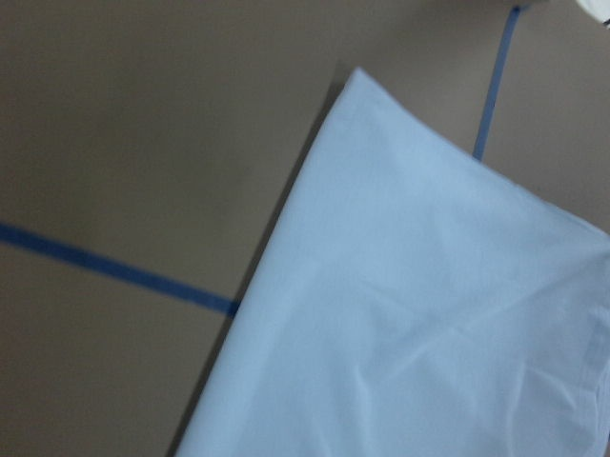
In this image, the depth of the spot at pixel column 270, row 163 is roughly 29.4 cm.
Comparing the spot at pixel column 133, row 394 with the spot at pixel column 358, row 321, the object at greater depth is the spot at pixel column 358, row 321.
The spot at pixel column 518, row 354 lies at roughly 35.8 cm from the camera.
